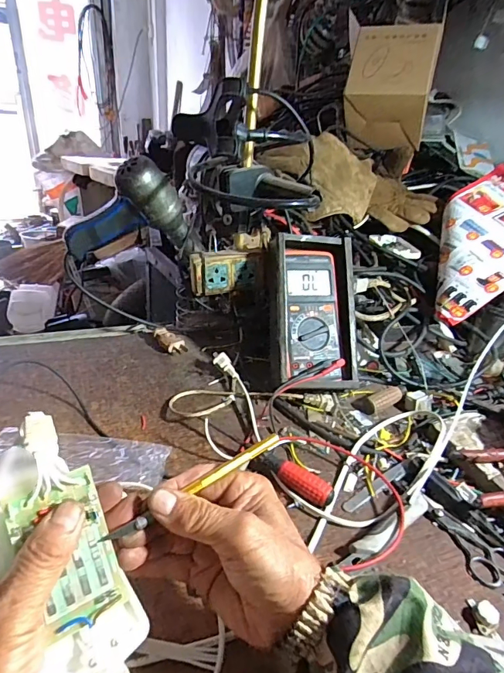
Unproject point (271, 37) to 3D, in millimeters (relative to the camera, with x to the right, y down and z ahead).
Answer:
(73, -1112, 1643)

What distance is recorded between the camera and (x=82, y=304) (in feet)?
6.67

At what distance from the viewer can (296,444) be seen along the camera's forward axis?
0.50 metres

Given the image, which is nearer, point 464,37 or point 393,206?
point 393,206

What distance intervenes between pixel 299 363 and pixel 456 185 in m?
0.60

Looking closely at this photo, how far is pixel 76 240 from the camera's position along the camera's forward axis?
0.56 meters

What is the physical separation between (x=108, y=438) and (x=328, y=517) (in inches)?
9.46

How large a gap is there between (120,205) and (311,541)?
44.7 centimetres

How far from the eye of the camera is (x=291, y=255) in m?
0.59

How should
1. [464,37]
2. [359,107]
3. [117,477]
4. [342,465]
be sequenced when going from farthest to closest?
[464,37], [359,107], [342,465], [117,477]

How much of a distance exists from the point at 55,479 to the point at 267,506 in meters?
0.13

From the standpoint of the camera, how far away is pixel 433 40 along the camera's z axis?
0.81 m

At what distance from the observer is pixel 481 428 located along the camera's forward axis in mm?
536

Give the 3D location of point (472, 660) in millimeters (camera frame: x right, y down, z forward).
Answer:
(123, 181, 246)

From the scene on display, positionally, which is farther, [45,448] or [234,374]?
[234,374]

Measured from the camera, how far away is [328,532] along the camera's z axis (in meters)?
0.41

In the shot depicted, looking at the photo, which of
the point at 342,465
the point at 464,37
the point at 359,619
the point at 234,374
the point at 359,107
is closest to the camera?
the point at 359,619

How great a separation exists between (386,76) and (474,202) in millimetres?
276

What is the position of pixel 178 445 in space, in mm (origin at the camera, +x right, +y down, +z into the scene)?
(-81, 120, 487)

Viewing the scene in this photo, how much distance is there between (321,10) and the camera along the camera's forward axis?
1283 millimetres

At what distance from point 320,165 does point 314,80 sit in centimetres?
70.5

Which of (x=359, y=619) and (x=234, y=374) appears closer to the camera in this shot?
(x=359, y=619)

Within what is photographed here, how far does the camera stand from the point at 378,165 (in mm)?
904
